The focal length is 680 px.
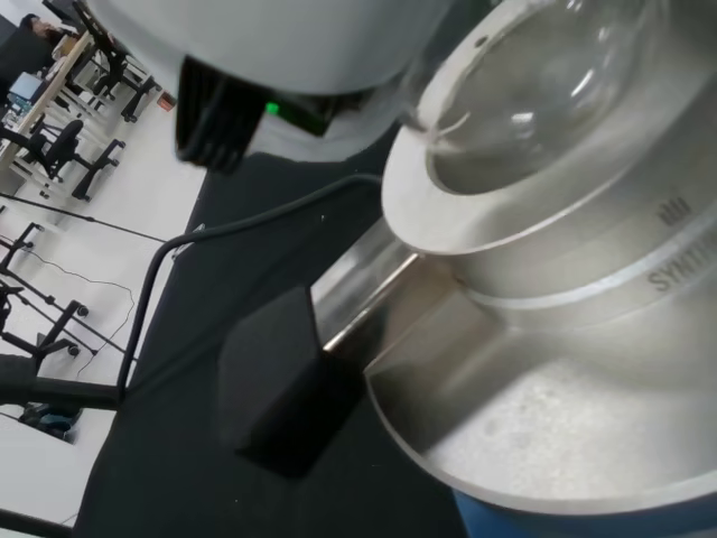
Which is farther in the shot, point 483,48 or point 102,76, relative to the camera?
point 102,76

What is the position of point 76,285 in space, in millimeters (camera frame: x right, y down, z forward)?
(-1652, 88, 4000)

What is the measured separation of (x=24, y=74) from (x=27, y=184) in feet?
2.643

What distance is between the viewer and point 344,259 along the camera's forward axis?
157 mm

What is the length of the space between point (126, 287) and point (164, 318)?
2987mm

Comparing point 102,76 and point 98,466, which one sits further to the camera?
point 102,76

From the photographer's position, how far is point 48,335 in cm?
361.6

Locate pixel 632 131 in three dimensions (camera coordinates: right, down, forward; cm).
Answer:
(4.1, -2.1, 10.5)

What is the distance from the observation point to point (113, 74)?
5.498m

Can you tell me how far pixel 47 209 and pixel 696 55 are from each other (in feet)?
17.865

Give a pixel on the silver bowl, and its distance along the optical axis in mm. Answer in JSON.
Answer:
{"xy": [527, 230], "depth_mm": 110}

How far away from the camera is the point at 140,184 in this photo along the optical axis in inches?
170.00

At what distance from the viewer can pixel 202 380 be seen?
0.464m

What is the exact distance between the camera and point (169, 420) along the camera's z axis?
0.466 meters

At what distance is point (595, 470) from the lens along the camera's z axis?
0.356 ft

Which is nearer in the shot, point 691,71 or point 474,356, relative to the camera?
point 691,71

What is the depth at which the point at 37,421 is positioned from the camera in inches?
119.64
